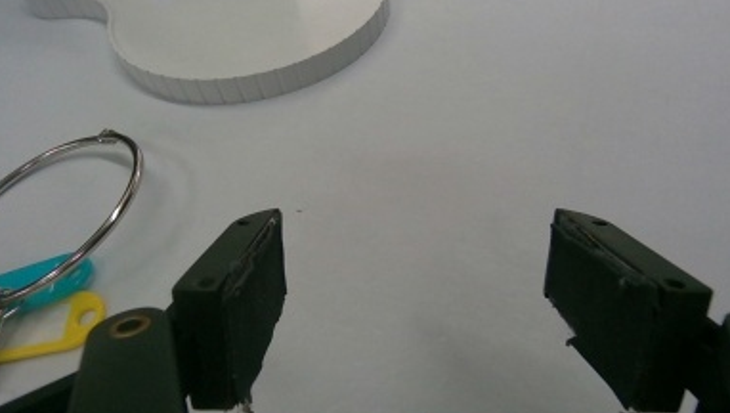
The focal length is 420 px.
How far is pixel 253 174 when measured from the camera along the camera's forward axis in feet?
0.620

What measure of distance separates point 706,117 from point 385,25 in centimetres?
17.0

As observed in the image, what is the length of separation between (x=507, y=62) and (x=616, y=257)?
171 millimetres

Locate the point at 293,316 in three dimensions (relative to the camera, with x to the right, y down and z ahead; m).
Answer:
(-0.025, 0.039, 0.149)

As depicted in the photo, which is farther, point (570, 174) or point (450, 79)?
point (450, 79)

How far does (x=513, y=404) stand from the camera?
4.93 inches

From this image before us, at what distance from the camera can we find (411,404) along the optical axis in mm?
128

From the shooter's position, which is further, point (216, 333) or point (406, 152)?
point (406, 152)

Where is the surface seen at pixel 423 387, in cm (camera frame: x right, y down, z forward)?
(1.9, 5.8, 13.1)

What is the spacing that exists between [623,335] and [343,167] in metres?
0.135

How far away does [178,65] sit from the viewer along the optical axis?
0.724ft

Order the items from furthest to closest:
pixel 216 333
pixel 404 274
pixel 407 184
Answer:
pixel 407 184, pixel 404 274, pixel 216 333

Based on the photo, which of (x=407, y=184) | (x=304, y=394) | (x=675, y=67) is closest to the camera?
(x=304, y=394)

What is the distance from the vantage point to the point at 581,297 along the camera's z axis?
82mm

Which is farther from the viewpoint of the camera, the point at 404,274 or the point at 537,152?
the point at 537,152

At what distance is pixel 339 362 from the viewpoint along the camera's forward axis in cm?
13.8

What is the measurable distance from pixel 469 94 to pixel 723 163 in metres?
0.113

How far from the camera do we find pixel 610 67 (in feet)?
0.686

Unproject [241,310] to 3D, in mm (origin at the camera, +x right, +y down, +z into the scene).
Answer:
(-22, 18, 74)

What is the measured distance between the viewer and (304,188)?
0.182 m

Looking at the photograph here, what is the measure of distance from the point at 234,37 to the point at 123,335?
204 millimetres

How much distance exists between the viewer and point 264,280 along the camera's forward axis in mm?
85

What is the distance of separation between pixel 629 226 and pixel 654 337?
0.357 ft
